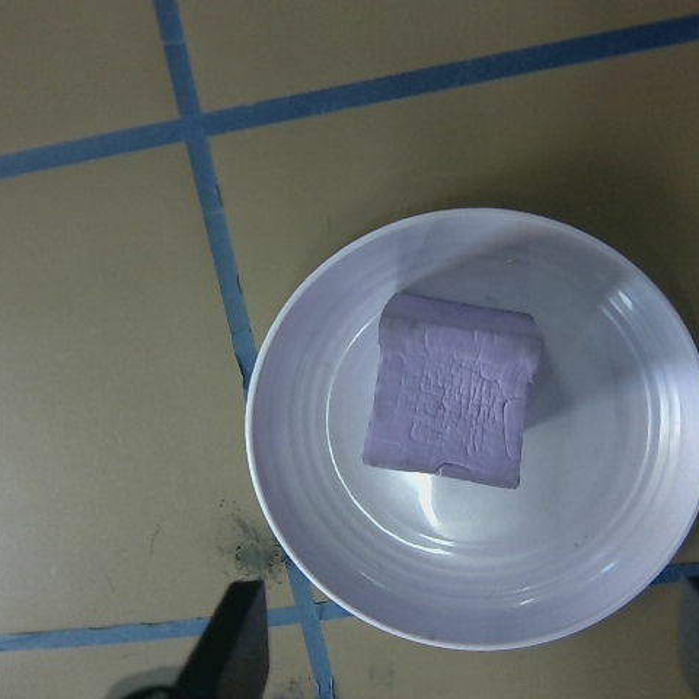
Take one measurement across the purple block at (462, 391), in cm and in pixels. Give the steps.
Actual size ≈ 5.6 cm
Endpoints: (377, 378), (528, 402)
Apparent size = √((528 − 377)² + (402 − 378)²) = 153 px
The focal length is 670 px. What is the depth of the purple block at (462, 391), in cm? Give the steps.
Distance = focal length × actual size / apparent size = 670 × 5.6 / 153 = 24.5 cm
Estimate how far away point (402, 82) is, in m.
0.282
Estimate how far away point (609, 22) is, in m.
0.270
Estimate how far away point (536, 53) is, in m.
0.275
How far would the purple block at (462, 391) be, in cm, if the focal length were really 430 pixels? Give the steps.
Distance = focal length × actual size / apparent size = 430 × 5.6 / 153 = 15.7 cm
